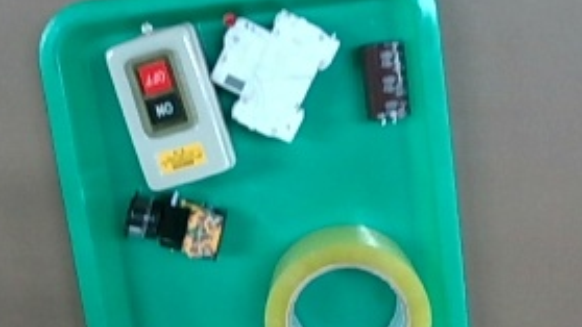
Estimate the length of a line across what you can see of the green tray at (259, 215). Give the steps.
Actual size ≈ 26.2 cm
Edge pixels: (71, 239), (456, 191)
Apparent size = sqrt((456 - 71)^2 + (239 - 191)^2) = 388 px
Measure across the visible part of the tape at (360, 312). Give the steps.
Actual size ≈ 10.8 cm
Edge pixels: (265, 312), (430, 312)
Apparent size = 430 - 265 = 165 px
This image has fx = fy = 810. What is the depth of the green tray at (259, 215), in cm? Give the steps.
Depth = focal length * actual size / apparent size = 810 * 26.2 / 388 = 54.7 cm
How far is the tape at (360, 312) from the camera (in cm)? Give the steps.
Depth = focal length * actual size / apparent size = 810 * 10.8 / 165 = 53.0 cm
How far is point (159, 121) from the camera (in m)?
0.511
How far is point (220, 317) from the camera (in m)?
0.588
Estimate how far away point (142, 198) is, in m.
0.547
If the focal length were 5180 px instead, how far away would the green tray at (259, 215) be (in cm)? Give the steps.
Depth = focal length * actual size / apparent size = 5180 * 26.2 / 388 = 349.8 cm
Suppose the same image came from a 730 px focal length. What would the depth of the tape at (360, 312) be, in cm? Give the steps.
Depth = focal length * actual size / apparent size = 730 * 10.8 / 165 = 47.8 cm
